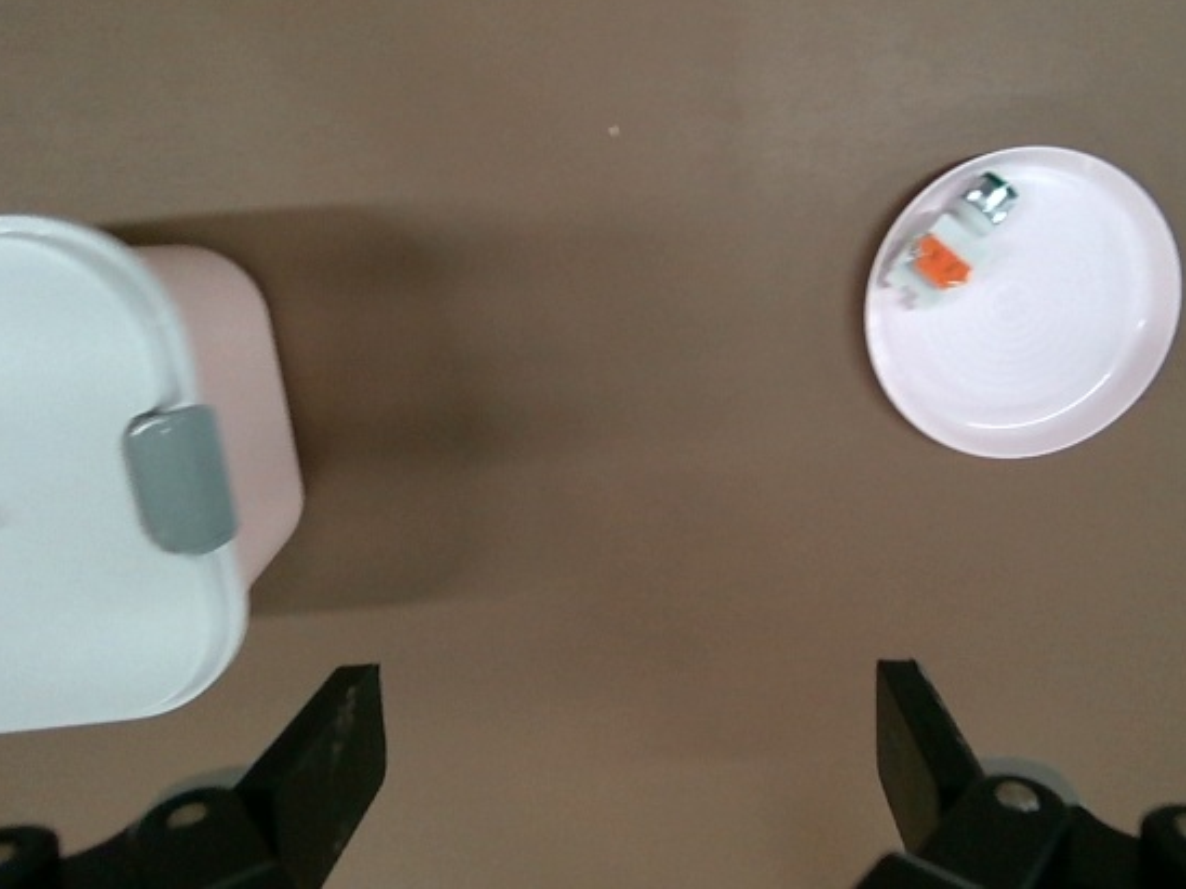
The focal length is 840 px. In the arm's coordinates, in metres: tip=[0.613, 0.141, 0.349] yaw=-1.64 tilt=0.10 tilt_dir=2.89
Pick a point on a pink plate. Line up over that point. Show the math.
Pink plate: at (1072, 340)
Spot straight below the gripper: (671, 346)
Error right in the picture ≈ 0.245 m
Error up in the picture ≈ 0.002 m
Picture right, in the arm's axes = (cos(yaw), sin(yaw)) = (cos(-1.64), sin(-1.64)) = (-0.069, -0.998)
Picture up, in the arm's axes = (-sin(yaw), cos(yaw)) = (0.998, -0.069)
Move = error right * picture right + error up * picture up = 0.245 * (-0.069, -0.998) + 0.002 * (0.998, -0.069) = (-0.015, -0.245) m
Goal = tip + move = (0.613, 0.141) + (-0.015, -0.245) = (0.598, -0.104) m
Distance to move = sqrt((-0.015)^2 + (-0.245)^2) = 0.245 m
Lined up already (within 0.02 m)? 0.245 >= 0.02, so no
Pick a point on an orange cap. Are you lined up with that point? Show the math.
Orange cap: at (944, 254)
Spot straight below the gripper: (671, 346)
Error right in the picture ≈ 0.155 m
Error up in the picture ≈ 0.057 m
Picture right, in the arm's axes = (cos(yaw), sin(yaw)) = (cos(-1.64), sin(-1.64)) = (-0.069, -0.998)
Picture up, in the arm's axes = (-sin(yaw), cos(yaw)) = (0.998, -0.069)
Move = error right * picture right + error up * picture up = 0.155 * (-0.069, -0.998) + 0.057 * (0.998, -0.069) = (0.046, -0.159) m
Goal = tip + move = (0.613, 0.141) + (0.046, -0.159) = (0.659, -0.018) m
Distance to move = sqrt(0.046^2 + (-0.159)^2) = 0.166 m
Lined up (within 0.02 m)? 0.166 >= 0.02, so no
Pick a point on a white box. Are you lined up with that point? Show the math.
White box: at (74, 498)
Spot straight below the gripper: (671, 346)
Error right in the picture ≈ -0.263 m
Error up in the picture ≈ -0.038 m
Picture right, in the arm's axes = (cos(yaw), sin(yaw)) = (cos(-1.64), sin(-1.64)) = (-0.069, -0.998)
Picture up, in the arm's axes = (-sin(yaw), cos(yaw)) = (0.998, -0.069)
Move = error right * picture right + error up * picture up = -0.263 * (-0.069, -0.998) + (-0.038) * (0.998, -0.069) = (-0.020, 0.265) m
Goal = tip + move = (0.613, 0.141) + (-0.020, 0.265) = (0.593, 0.406) m
Distance to move = sqrt((-0.020)^2 + 0.265^2) = 0.266 m
Lined up (within 0.02 m)? 0.266 >= 0.02, so no
